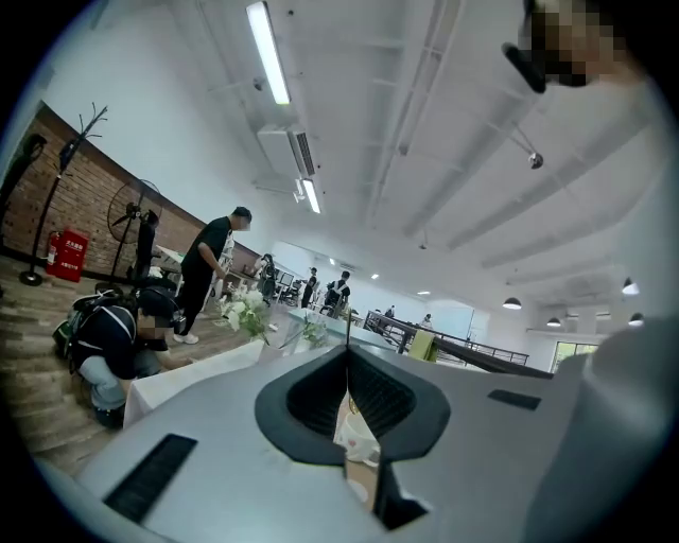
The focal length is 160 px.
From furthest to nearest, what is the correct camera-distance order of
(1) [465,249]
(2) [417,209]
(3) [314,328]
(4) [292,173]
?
(1) [465,249], (2) [417,209], (4) [292,173], (3) [314,328]

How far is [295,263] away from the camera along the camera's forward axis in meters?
5.59

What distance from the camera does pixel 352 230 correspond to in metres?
4.79

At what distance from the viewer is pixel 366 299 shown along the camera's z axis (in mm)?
5251

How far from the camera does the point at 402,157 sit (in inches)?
87.39

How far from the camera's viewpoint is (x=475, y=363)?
0.63m

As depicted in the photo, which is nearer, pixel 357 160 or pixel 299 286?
pixel 357 160

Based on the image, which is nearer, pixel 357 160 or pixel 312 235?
pixel 357 160

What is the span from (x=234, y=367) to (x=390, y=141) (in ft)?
9.40

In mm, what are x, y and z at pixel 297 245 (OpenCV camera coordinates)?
(-1379, -754, 4881)

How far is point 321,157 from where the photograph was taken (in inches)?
106.35

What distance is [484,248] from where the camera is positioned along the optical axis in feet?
11.82

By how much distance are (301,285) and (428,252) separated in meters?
4.35

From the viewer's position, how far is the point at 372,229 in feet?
15.55

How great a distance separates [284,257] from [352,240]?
8.270ft

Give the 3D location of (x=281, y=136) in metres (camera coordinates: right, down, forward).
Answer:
(-0.809, -1.805, 1.715)

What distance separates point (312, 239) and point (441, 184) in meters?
3.71

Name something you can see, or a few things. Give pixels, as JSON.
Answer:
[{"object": "cup", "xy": [357, 440]}]
